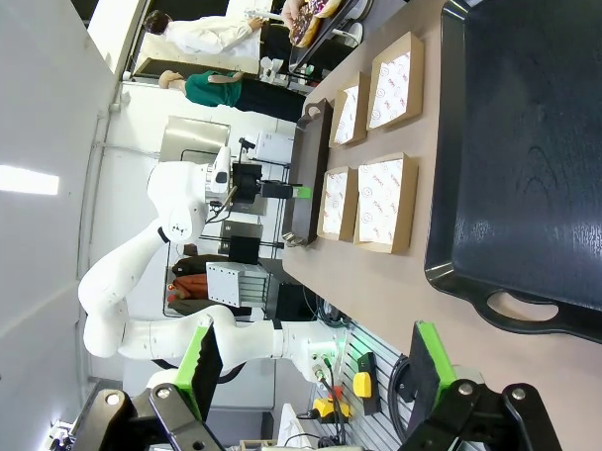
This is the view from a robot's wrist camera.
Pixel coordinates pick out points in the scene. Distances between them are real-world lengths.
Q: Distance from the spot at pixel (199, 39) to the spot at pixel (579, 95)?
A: About 7.6ft
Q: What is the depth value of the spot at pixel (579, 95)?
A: About 0.8ft
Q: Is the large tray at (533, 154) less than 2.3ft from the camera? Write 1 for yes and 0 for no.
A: 1
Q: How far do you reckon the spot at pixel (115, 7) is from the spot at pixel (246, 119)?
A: About 7.7ft
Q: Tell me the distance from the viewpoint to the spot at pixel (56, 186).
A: About 9.1ft
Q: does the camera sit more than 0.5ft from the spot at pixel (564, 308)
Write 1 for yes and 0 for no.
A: 1
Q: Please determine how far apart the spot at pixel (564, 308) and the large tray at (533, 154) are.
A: About 0.5ft
